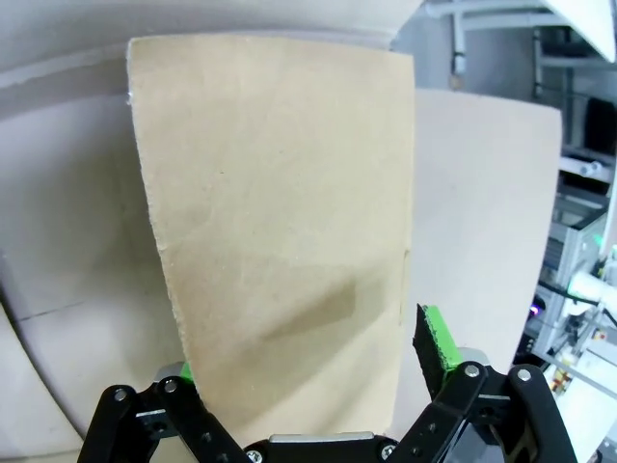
what's the real distance the spot at (556, 258) to the spot at (9, 184)
Report lengths in cm. Tell me briefly.
Somewhere around 171.3 cm.
Could you estimate how far the spot at (89, 134) is from the camera? Report lengths in cm. Tell me briefly.
The camera is 16.3 cm from the spot at (89, 134).
Distance between the spot at (439, 223) and the spot at (591, 279) please
Report lengths in cm. Tell me briefly.
Around 129.4 cm.
What's farther from the viewpoint: the spot at (575, 153) or the spot at (556, 258)? Tell me briefly.
The spot at (575, 153).
does the spot at (591, 279) sit further than 200 cm away from the lens
No
